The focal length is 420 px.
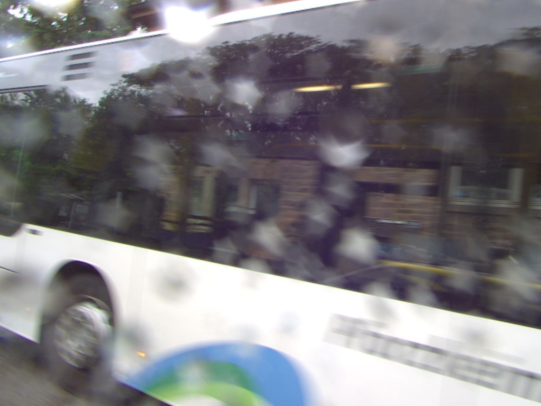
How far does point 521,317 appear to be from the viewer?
3.07m

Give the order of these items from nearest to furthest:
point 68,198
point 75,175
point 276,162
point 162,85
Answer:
point 162,85 < point 68,198 < point 75,175 < point 276,162

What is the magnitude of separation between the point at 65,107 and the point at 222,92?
1.69 m

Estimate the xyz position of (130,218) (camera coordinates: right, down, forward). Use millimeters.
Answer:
(-1100, 126, 3425)

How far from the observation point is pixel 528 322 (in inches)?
138

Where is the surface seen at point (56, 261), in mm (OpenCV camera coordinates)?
(-1697, 459, 3494)

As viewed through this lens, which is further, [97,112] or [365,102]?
[97,112]

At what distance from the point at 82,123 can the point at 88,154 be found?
0.29m

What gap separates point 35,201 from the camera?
386 cm

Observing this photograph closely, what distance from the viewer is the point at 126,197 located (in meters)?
3.59

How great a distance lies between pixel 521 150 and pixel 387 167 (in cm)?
265

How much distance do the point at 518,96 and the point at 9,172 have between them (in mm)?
4177

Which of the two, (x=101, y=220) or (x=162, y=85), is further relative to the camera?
(x=101, y=220)

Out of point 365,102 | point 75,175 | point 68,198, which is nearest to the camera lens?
point 365,102

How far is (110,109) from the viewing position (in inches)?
170

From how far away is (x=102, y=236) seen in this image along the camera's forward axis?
3319mm

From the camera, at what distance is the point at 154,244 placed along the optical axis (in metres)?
2.91

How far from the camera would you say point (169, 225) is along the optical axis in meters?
3.10

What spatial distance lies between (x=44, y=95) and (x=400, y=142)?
3.23 meters

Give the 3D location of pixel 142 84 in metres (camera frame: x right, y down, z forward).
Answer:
(-0.97, -0.87, 3.38)

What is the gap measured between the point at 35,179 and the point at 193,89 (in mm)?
1899

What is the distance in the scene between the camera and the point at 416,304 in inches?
159

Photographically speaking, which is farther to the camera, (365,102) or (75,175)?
(75,175)
